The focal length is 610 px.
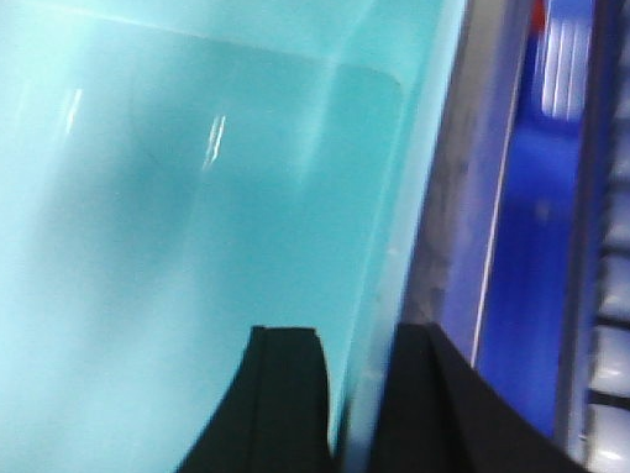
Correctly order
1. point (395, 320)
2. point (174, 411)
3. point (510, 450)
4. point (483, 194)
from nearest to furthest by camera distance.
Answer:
1. point (510, 450)
2. point (395, 320)
3. point (174, 411)
4. point (483, 194)

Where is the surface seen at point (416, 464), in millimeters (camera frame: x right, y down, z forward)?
(13, 30, 81)

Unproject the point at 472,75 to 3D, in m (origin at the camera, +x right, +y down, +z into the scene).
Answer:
(0.075, -0.076, 0.285)

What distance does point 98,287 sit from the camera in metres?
0.217

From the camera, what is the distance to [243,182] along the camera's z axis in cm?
22.1

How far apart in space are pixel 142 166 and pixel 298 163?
56mm

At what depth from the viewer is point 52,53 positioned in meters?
0.232

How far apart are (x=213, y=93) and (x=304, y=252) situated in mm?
70

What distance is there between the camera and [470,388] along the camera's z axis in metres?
0.091

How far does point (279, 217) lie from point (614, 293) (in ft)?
0.579

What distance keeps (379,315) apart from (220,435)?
0.036 m

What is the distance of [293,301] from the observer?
8.61 inches

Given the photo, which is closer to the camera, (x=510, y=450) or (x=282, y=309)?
(x=510, y=450)

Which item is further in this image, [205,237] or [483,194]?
[483,194]

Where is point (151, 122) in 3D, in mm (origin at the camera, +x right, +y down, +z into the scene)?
(-60, -42, 225)

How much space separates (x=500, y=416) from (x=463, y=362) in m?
0.015

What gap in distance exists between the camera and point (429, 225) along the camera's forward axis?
0.255 metres

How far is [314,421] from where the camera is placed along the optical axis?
0.086m

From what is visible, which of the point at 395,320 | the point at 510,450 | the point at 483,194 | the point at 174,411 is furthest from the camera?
the point at 483,194

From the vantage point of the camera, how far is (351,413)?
0.298 ft

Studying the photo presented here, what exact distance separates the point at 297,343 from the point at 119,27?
0.180 m

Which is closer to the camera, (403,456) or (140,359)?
(403,456)

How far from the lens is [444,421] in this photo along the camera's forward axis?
0.288ft
